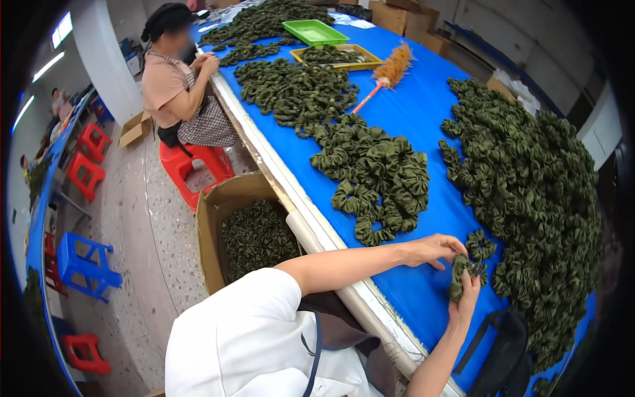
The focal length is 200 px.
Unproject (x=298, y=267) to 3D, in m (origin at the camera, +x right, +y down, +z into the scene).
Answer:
(-0.037, 0.132, 0.349)

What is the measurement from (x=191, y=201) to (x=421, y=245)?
1.370m

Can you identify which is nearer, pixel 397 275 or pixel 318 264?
pixel 318 264

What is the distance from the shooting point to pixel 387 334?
13.09 inches

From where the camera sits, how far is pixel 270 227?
0.986 m

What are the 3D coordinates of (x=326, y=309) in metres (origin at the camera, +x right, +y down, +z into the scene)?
(0.020, 0.303, 0.475)

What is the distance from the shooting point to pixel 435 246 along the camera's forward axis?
340mm

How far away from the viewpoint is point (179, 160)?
0.896 m

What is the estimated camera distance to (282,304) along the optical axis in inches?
8.65

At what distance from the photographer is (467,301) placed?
29.0cm

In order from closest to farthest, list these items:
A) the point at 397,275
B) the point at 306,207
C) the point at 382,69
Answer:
the point at 397,275 → the point at 306,207 → the point at 382,69

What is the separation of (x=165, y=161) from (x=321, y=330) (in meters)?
1.122

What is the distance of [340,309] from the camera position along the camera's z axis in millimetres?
510

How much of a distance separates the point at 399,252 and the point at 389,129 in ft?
1.394

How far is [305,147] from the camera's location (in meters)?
0.561

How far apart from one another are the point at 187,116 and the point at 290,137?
56.5 cm

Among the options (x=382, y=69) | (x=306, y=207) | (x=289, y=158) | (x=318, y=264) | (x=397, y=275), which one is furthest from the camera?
(x=382, y=69)

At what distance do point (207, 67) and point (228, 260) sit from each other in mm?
936

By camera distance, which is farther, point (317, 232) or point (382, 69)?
point (382, 69)

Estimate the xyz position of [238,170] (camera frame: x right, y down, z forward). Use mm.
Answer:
(-603, -177, 1444)

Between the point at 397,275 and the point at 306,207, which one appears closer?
the point at 397,275

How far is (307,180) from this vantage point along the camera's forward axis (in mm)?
504

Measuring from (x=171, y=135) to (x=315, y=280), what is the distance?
105.9 cm
